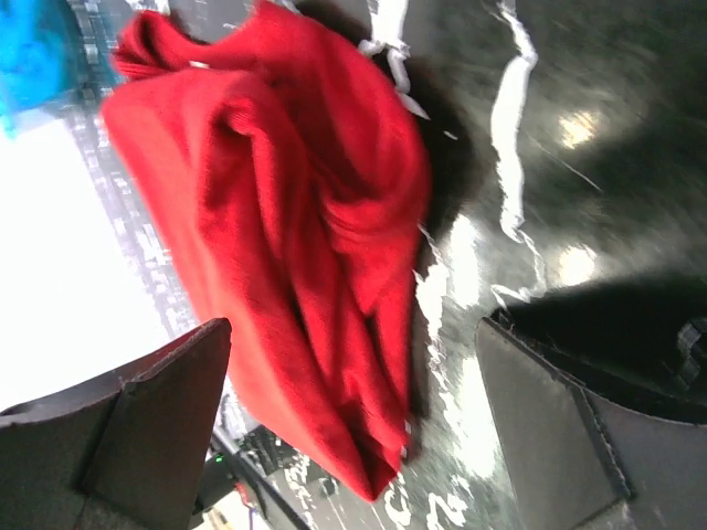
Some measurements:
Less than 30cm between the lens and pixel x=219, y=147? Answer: yes
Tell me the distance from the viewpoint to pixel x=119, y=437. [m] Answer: 0.078m
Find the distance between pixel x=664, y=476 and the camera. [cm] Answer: 5.9cm
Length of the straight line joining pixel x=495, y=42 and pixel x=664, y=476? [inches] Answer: 3.9in
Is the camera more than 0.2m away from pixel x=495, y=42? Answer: no
